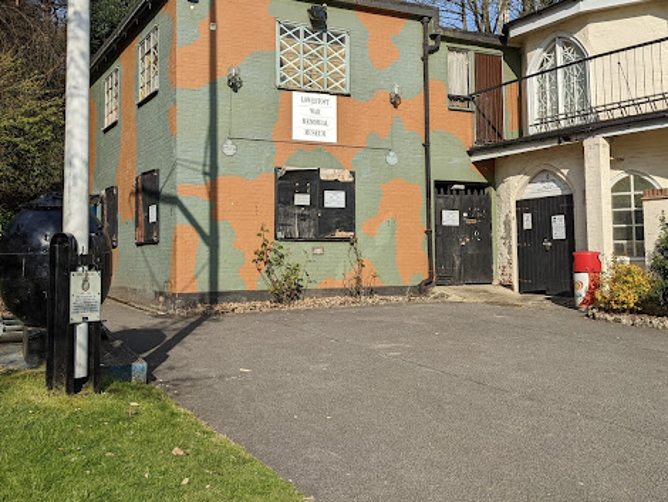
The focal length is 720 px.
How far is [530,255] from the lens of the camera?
14.8 metres

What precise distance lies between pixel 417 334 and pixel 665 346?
2.94 meters

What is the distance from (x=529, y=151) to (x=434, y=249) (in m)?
2.75

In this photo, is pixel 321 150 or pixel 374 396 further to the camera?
pixel 321 150

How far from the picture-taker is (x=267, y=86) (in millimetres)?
12991

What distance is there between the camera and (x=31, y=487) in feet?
12.4

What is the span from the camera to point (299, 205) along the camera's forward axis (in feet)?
43.3

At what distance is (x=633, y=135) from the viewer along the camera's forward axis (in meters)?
12.8

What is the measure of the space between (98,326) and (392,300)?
8507 mm

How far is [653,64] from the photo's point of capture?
13.6 metres

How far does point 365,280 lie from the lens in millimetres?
13809

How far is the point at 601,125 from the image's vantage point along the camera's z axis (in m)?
12.5

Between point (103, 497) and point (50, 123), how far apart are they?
20.1 meters

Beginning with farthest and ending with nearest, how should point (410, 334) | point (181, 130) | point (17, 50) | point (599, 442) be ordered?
point (17, 50), point (181, 130), point (410, 334), point (599, 442)

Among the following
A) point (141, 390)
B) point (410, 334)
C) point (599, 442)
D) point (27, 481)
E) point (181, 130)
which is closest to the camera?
point (27, 481)

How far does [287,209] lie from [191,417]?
26.3ft

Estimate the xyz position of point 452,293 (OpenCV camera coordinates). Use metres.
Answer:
(2.34, 0.83, 14.20)

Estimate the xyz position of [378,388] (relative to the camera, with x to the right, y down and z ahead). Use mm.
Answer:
(390, 1198, 6335)

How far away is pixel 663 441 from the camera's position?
15.8ft

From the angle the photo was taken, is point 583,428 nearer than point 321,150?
Yes

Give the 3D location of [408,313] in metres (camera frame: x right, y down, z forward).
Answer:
(1.20, 1.00, 11.60)

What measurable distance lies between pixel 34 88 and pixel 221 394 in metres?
17.8

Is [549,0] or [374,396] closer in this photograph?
[374,396]
